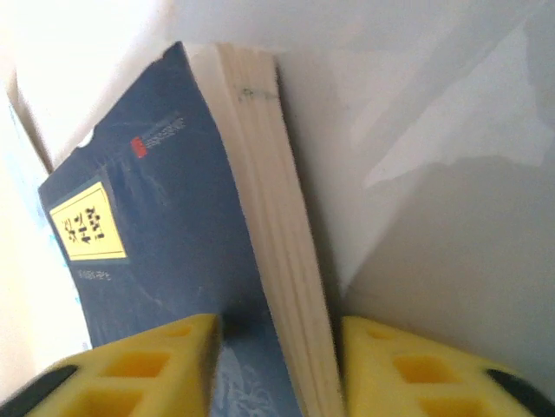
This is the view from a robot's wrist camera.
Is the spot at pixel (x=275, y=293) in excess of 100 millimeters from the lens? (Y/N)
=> N
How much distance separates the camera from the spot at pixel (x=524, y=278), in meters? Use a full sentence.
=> Seen from the camera, the spot at pixel (x=524, y=278) lies at a depth of 0.062 meters.
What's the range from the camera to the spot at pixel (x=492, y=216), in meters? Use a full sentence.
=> The distance from the camera to the spot at pixel (x=492, y=216) is 0.062 meters.
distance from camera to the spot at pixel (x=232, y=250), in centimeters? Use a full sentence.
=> The distance from the camera to the spot at pixel (x=232, y=250) is 7.6 centimeters.
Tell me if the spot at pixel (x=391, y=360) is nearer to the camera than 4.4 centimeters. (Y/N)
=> N
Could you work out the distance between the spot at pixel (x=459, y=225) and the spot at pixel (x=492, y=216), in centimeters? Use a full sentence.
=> The distance separating the spot at pixel (x=459, y=225) and the spot at pixel (x=492, y=216) is roughly 0.6 centimeters.
